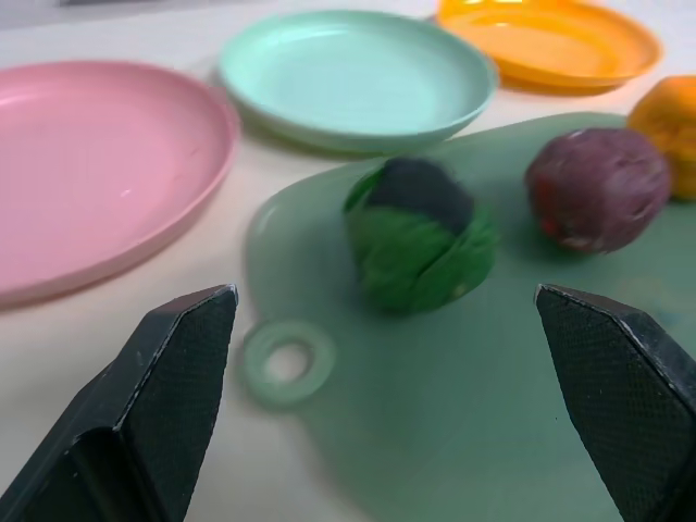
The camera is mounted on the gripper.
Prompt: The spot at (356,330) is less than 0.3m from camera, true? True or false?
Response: true

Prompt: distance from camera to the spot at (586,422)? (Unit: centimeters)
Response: 8.1

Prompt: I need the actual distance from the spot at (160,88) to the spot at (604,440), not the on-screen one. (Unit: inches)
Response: 12.0

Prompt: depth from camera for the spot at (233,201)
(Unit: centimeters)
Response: 23.3

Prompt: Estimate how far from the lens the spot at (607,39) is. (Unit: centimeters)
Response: 40.3

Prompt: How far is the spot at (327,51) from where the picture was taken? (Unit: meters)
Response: 0.357

